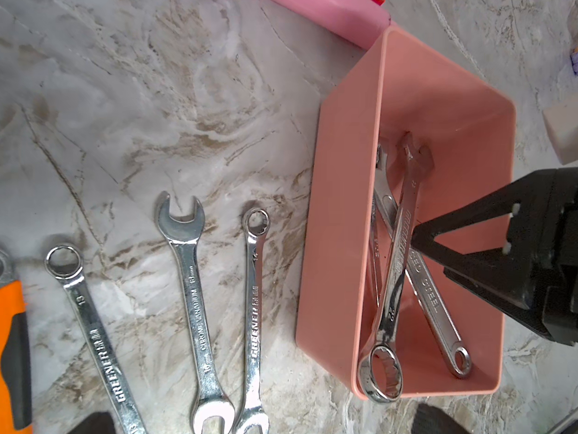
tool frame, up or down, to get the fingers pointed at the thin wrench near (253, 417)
down

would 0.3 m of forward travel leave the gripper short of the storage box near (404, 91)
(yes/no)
no

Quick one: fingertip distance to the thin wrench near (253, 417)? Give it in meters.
0.169 m

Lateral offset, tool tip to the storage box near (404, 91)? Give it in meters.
right by 0.117 m

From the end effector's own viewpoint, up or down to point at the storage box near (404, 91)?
up

